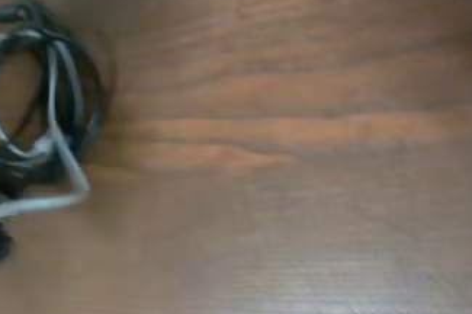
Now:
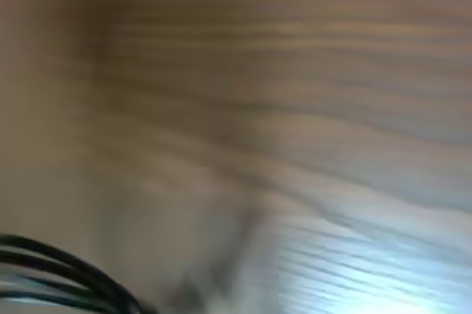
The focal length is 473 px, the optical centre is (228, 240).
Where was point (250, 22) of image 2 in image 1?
[184, 23]
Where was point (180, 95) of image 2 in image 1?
[130, 92]
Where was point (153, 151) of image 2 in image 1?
[106, 147]
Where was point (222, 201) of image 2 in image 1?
[171, 170]
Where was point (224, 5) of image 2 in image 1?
[163, 17]
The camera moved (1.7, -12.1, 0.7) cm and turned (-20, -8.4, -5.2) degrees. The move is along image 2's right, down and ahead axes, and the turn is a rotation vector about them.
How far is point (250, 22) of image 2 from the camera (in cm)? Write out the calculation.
In image 1: (184, 23)
Lens distortion: small
With the camera's turn undone = (184, 23) rotated by (20, 8.4, 5.2) degrees = (286, -228)
Disparity in y = -228 − 22 = -250 px
Pixels from centre = -228 − 240 = -468 px
Depth = (focal length × move down − pixels from centre × move ahead) / disparity = (473 × (-12.1) − (-468) × 0.7) / (-250) = (-5723.3 − (-327.6)) / (-250) = -5395.7 / (-250) = 21.6 cm
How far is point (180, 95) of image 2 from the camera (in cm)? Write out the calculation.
In image 1: (130, 92)
Lens distortion: small
With the camera's turn undone = (130, 92) rotated by (20, 8.4, 5.2) degrees = (214, -123)
Disparity in y = -123 − 95 = -218 px
Pixels from centre = -123 − 240 = -363 px
Depth = (focal length × move down − pixels from centre × move ahead) / disparity = (473 × (-12.1) − (-363) × 0.7) / (-218) = (-5723.3 − (-254.1)) / (-218) = -5469.2 / (-218) = 25.1 cm
